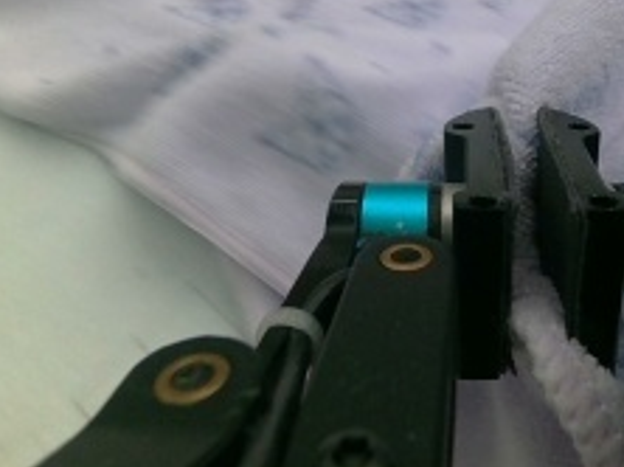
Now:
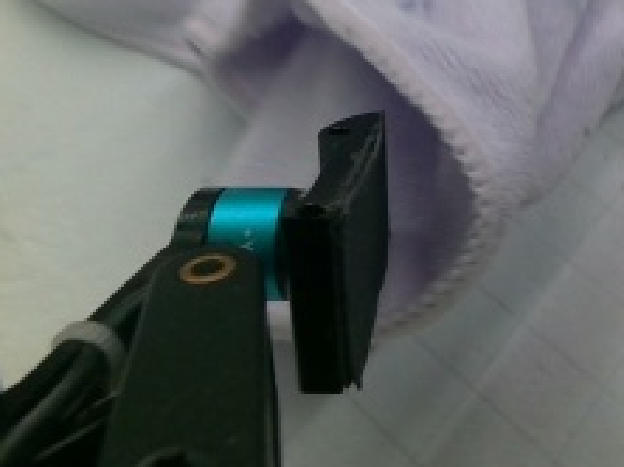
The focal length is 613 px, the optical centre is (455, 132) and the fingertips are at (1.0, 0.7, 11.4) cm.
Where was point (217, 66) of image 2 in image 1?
[149, 168]
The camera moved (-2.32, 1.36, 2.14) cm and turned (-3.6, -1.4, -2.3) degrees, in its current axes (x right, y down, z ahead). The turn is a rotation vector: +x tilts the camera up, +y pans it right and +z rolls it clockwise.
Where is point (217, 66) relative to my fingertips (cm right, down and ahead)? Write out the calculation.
Same point in image 1: (149, 168)
Lens distortion: small
Corrected for the turn = (149, 168) rotated by (3.6, 1.4, 2.3) degrees = (167, 117)
Shift in y = 117 - 66 = 51 px
Pixels from centre = 117 - 132 = -15 px
Depth = (focal length * move down - pixels from centre * move ahead) / shift = (613 * 1.36 - (-15) * 2.14) / 51 = (833.68 - (-32.1)) / 51 = 865.78 / 51 = 17.0 cm
Right of the camera = (x - centre x) * depth / focal length = (217 - 455) * 17.0 / 613 = -6.6 cm
Down from the camera = (y - centre y) * depth / focal length = (66 - 132) * 17.0 / 613 = -1.8 cm
From the fingertips = (right, down, depth) - fingertips = (-6.6, -1.8, 17.0) - (1.0, 0.7, 11.4) = (-7.6, -2.5, 5.6) cm
If I closed now, would that point be between the fingertips? no
